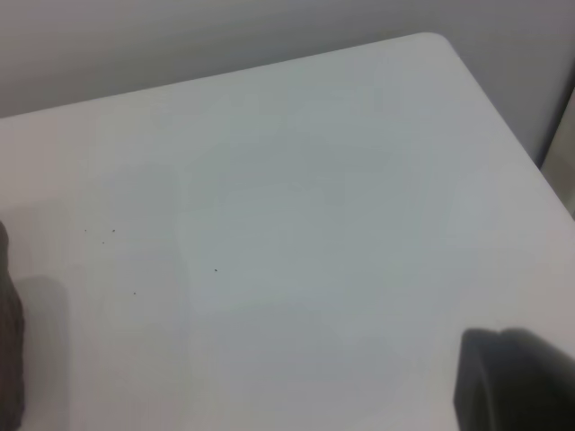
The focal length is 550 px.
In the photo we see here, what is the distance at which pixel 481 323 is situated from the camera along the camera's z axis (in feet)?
1.274

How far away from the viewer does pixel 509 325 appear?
0.383 m

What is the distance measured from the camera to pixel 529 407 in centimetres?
9.2

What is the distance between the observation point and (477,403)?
0.110 metres

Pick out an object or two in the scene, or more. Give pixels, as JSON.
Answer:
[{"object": "table", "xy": [296, 224]}]

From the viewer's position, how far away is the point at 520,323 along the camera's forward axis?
385mm
